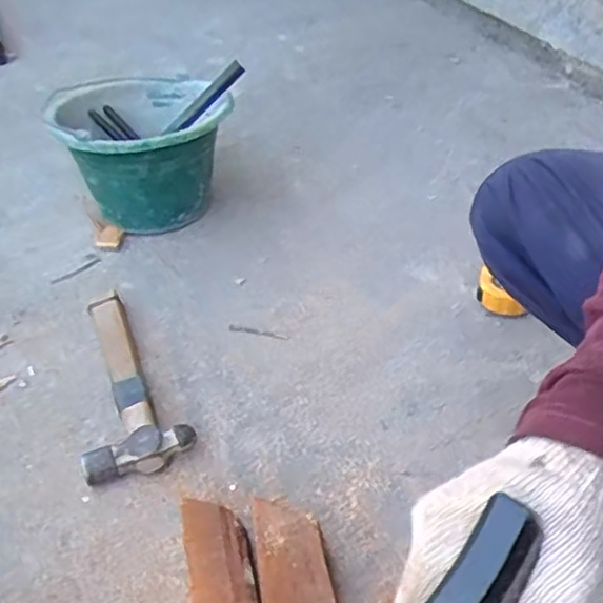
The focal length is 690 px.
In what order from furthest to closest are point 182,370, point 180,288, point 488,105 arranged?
point 488,105 → point 180,288 → point 182,370

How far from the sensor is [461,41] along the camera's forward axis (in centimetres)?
155.1

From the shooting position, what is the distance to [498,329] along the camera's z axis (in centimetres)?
81.0

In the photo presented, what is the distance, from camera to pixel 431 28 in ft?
5.365

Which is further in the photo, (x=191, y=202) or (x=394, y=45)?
(x=394, y=45)

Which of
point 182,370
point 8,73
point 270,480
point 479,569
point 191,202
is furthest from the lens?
point 8,73

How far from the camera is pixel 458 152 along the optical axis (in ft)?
3.728

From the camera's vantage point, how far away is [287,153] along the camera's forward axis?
3.855 feet

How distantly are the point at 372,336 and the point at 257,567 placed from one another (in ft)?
1.072

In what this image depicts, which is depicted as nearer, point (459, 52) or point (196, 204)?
point (196, 204)

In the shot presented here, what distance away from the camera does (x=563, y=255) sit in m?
0.499

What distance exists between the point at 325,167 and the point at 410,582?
912mm

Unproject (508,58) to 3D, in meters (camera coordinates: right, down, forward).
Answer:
(0.442, -0.519, 1.463)

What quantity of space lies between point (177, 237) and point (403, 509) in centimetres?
54.8

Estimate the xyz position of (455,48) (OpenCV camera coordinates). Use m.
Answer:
(0.342, -0.563, 1.529)

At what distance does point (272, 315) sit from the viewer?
85.8 cm

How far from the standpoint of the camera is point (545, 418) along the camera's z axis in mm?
345

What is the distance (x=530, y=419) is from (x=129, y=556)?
1.332 feet

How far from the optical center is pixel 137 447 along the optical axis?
0.671 m

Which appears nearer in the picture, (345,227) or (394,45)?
(345,227)

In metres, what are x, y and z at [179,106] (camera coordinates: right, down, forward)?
(-0.196, -0.313, 1.108)

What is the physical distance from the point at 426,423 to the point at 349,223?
39.3cm

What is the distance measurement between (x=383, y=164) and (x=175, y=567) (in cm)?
76.4
